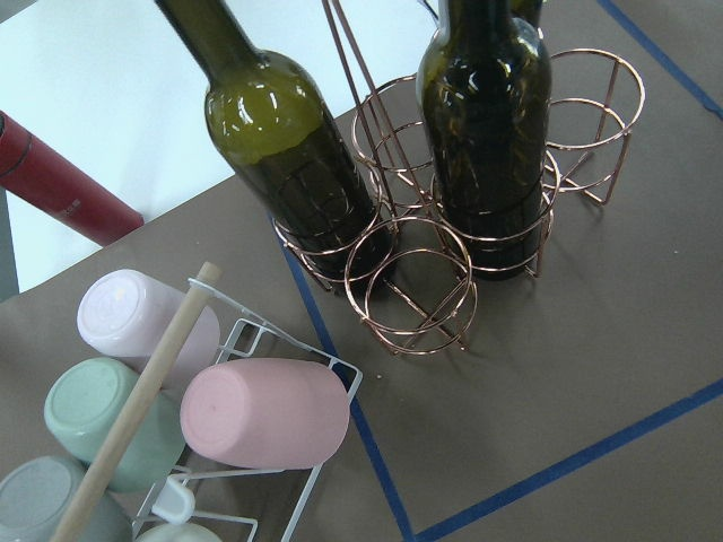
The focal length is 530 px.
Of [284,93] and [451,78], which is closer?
[451,78]

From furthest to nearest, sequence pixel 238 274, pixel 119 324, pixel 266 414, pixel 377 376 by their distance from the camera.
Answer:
pixel 238 274 > pixel 377 376 > pixel 119 324 > pixel 266 414

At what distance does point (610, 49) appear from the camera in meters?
0.52

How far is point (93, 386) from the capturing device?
0.34 m

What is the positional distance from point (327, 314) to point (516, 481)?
21.2 cm

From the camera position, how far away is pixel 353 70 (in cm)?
61.7

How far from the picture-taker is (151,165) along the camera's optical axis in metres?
0.69

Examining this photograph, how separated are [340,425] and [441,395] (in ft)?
0.34

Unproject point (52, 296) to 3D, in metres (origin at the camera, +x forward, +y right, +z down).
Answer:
(0.578, -0.341, 0.025)

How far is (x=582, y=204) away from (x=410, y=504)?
293mm

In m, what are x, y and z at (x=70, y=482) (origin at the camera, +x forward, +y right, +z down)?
(0.332, -0.185, 0.132)

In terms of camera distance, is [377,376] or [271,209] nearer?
[271,209]

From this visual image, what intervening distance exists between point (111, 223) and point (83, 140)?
222 millimetres

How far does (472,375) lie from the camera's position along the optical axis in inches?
17.12

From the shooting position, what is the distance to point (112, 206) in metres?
0.60

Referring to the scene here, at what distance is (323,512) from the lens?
426 millimetres

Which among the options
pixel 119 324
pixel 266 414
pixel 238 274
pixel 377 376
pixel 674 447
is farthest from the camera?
pixel 238 274

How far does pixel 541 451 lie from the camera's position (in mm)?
402

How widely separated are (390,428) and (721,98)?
41.4cm

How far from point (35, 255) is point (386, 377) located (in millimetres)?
480

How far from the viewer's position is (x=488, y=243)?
394 mm

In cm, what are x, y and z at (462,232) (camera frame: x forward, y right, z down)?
(39.0, 7.5, -3.1)

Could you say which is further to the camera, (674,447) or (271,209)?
(674,447)
